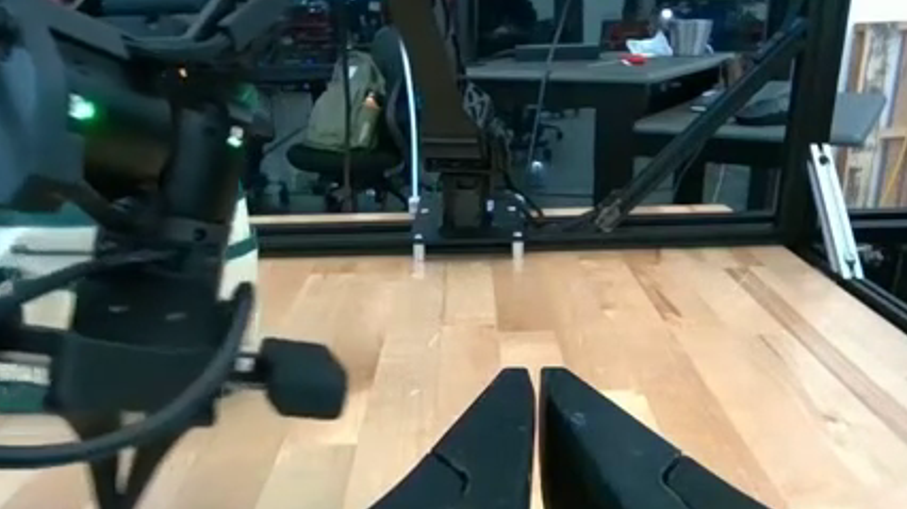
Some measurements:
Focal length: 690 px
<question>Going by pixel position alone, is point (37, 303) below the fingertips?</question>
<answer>no</answer>
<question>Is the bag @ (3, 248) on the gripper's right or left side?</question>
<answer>left</answer>
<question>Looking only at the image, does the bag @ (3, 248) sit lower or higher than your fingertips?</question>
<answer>higher</answer>
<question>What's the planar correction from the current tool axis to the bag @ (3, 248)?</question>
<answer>289 mm to the left; 68 mm down</answer>
